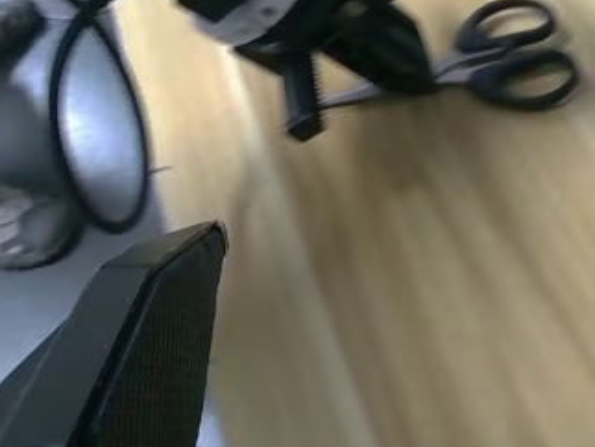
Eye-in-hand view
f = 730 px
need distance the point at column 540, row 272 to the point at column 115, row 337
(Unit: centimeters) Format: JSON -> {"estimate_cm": 25.0}
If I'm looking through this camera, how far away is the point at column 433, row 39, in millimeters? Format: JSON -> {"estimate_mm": 360}
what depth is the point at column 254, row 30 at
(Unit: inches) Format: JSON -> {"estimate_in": 10.4}
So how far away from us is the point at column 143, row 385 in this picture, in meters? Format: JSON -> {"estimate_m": 0.077}
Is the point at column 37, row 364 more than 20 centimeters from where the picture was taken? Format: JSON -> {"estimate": false}
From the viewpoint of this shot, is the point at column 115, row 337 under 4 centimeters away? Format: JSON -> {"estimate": false}
